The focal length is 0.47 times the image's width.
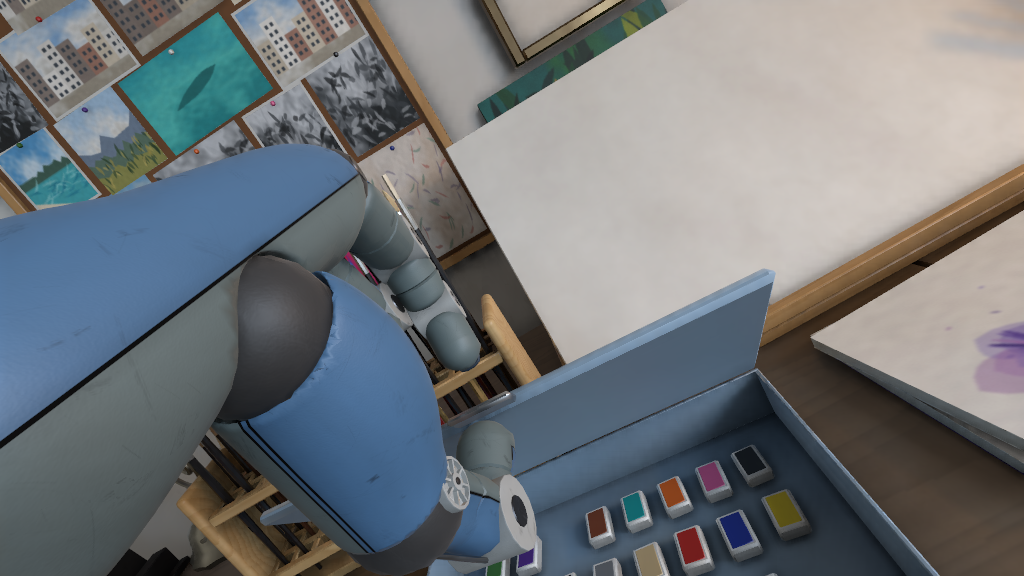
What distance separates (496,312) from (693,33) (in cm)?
43.9

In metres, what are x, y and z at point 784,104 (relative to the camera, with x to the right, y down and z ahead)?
(0.312, -0.210, 0.571)

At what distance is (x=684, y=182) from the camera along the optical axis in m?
0.572

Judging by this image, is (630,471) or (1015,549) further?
(630,471)

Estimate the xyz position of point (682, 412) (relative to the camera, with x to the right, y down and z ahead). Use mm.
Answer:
(140, 102, 410)

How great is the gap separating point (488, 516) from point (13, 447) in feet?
0.473

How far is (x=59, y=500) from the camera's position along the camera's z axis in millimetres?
65

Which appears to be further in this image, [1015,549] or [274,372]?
[1015,549]

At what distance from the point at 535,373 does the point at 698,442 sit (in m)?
0.184

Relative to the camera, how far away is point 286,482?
0.390 feet

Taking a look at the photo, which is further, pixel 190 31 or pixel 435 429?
pixel 190 31

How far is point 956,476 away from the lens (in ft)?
0.968

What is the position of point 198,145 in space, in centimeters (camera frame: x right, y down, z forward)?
(-49.6, -22.5, 78.8)

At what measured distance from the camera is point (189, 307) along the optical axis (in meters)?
0.088

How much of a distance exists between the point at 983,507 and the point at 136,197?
40.2 cm

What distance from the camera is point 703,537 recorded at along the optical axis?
335mm

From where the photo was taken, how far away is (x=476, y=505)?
17.4 cm

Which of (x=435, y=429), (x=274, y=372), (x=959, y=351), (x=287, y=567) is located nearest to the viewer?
(x=274, y=372)

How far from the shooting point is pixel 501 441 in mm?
218

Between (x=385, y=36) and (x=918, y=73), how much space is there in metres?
0.690

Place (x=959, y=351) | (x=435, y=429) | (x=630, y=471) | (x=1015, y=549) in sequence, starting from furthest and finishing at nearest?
1. (x=630, y=471)
2. (x=959, y=351)
3. (x=1015, y=549)
4. (x=435, y=429)

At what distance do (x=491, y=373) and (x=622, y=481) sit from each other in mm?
375

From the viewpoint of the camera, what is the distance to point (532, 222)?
0.605 meters
